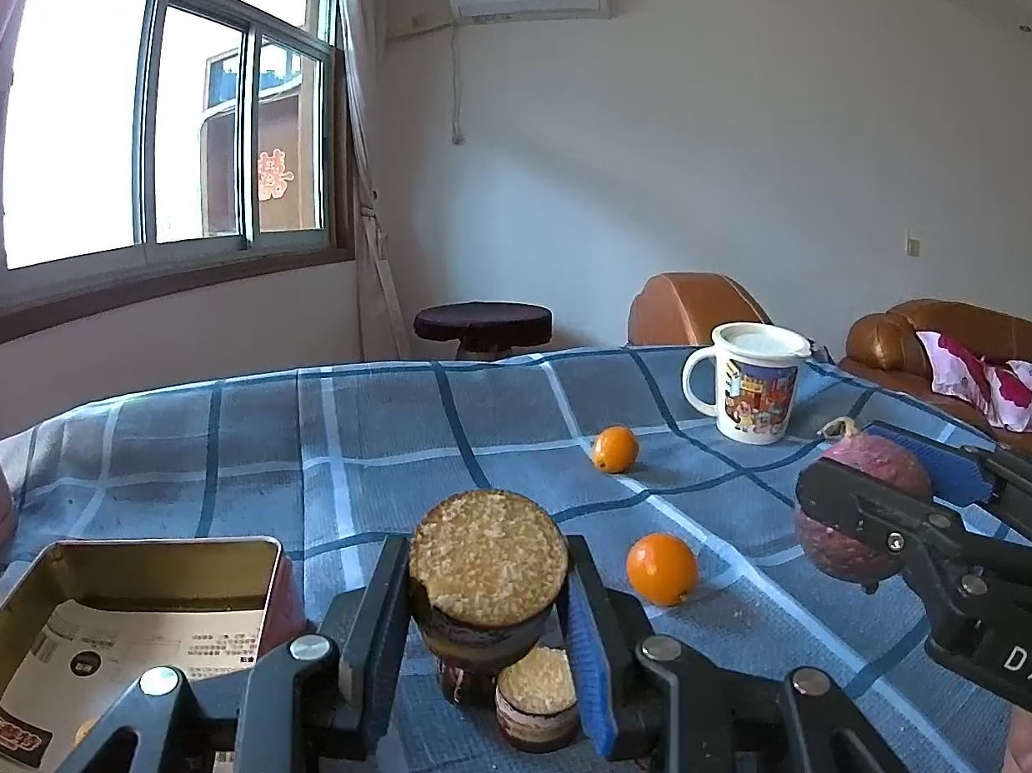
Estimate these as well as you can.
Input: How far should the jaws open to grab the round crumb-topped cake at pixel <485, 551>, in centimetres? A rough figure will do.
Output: Maybe 3 cm.
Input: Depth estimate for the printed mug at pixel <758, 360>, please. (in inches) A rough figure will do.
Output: It's 16 in away.
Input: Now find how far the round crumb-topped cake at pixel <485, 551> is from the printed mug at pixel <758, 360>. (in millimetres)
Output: Close to 387 mm.
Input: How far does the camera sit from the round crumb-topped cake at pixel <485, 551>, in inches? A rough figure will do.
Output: 4 in or so.
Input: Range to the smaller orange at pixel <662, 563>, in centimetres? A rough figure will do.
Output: Its depth is about 24 cm.
